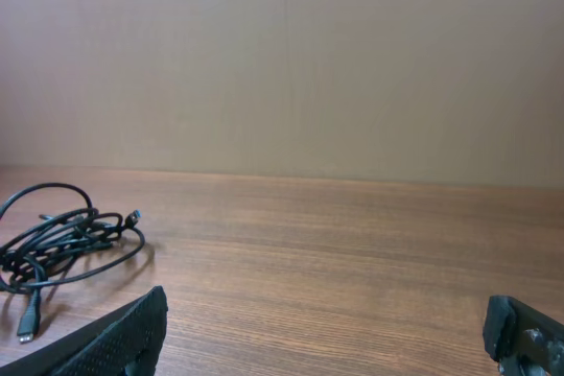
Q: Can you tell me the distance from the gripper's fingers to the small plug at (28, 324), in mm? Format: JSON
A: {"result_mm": 389}
